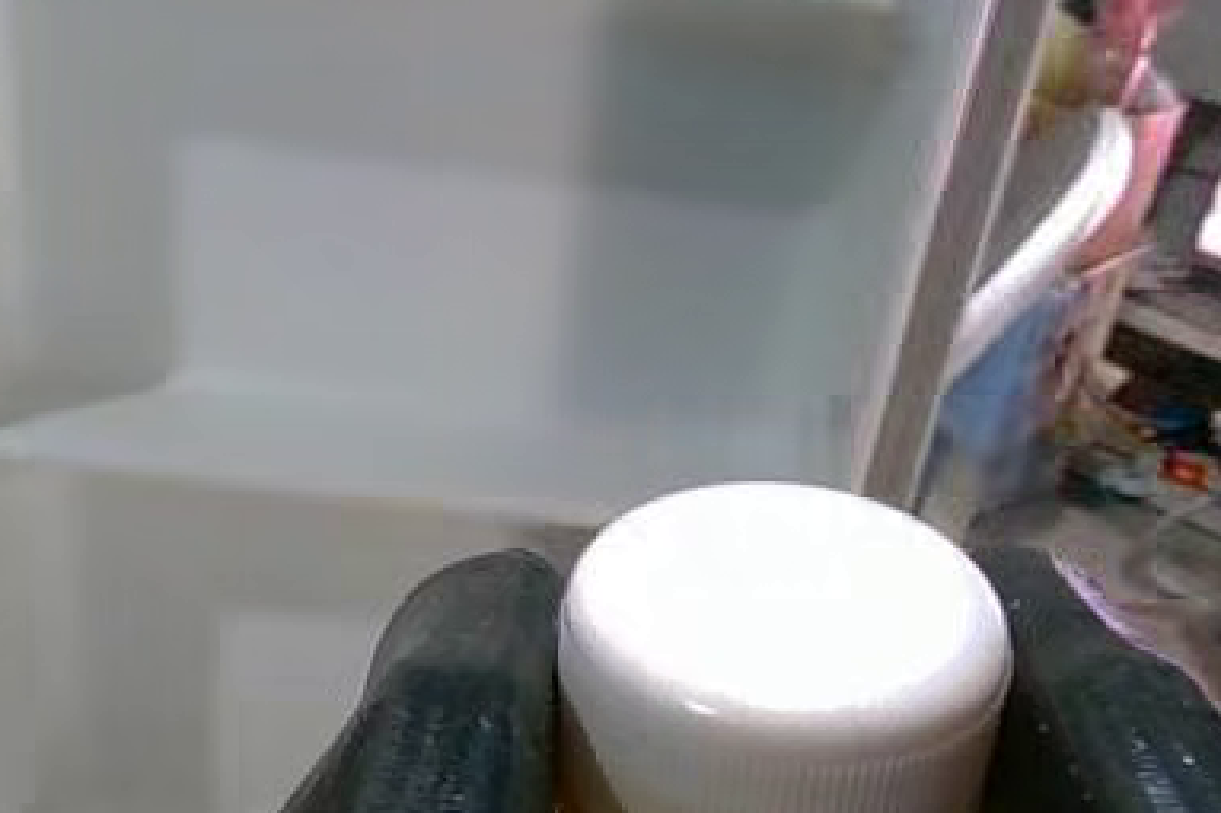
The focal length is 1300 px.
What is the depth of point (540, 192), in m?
0.501
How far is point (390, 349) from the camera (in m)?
0.533
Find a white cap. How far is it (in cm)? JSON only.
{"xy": [785, 658], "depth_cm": 7.5}
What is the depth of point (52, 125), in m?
0.484
